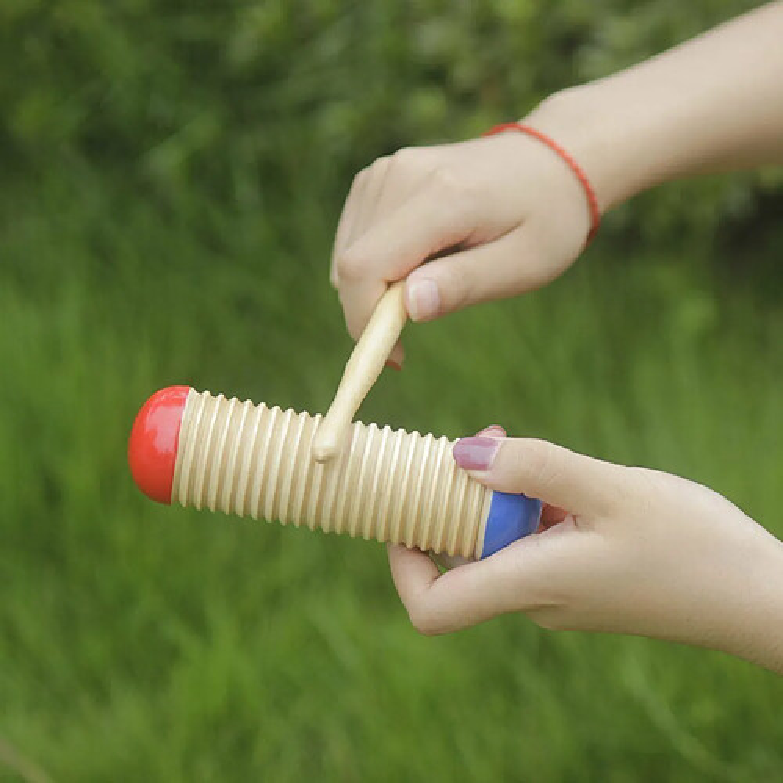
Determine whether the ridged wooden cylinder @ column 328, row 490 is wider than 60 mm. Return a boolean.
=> False
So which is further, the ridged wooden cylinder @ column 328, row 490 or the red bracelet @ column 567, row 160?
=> The red bracelet
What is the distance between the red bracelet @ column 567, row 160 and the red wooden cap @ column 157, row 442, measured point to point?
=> 23 cm
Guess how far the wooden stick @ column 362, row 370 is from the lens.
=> 74 cm
